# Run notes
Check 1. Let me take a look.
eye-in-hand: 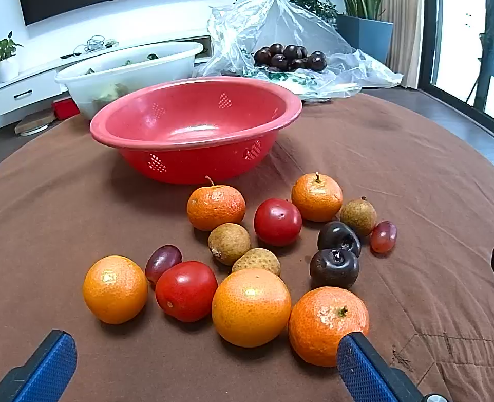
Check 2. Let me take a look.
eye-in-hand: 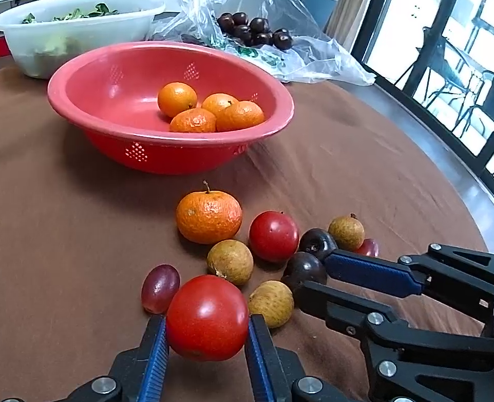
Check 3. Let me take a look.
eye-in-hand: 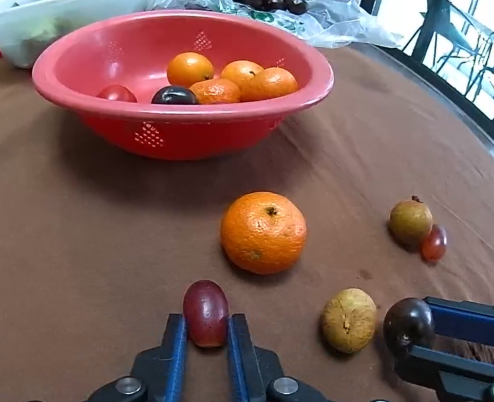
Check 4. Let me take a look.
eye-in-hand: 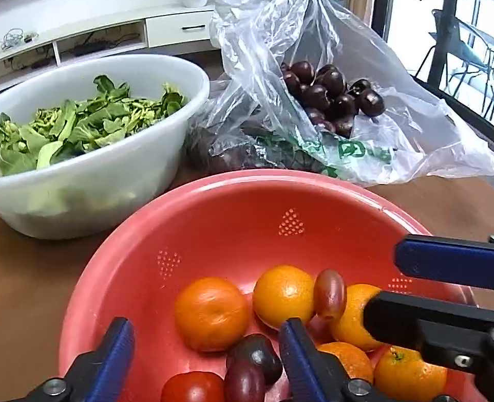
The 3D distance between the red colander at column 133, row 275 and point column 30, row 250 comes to 12.7 cm.
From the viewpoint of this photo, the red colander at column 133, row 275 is 14.2 cm away.
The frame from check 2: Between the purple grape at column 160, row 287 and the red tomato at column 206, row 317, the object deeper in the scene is the purple grape.
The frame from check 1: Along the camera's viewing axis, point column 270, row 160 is 30.9 cm out.
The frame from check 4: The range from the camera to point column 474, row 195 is 30.7 cm.
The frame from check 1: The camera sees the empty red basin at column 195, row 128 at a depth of 36.6 cm.
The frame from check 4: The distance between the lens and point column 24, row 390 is 12.4 cm.
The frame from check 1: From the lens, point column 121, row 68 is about 34.7 cm away.
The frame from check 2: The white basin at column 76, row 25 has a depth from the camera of 25.4 cm.
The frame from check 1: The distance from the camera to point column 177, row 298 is 15.0 cm.
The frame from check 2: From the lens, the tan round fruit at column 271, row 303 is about 15.8 cm away.
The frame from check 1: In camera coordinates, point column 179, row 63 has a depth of 40.0 cm.
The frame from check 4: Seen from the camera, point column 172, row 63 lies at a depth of 28.4 cm.
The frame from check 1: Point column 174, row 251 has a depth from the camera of 18.8 cm.
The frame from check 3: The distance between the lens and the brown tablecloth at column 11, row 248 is 13.1 cm.
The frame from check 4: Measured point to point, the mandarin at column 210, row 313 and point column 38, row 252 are 15.2 cm apart.
